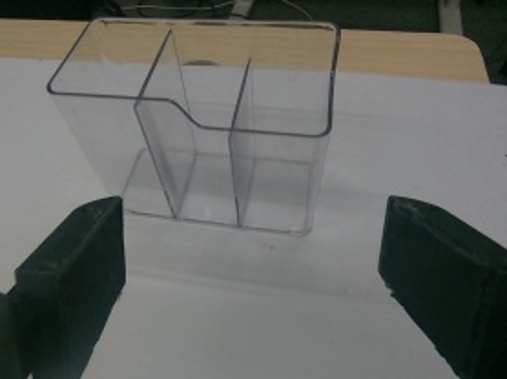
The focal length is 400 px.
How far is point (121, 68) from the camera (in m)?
0.223
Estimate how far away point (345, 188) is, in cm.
25.2
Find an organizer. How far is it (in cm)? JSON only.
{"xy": [196, 157], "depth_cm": 19.4}
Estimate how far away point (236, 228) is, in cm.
24.4
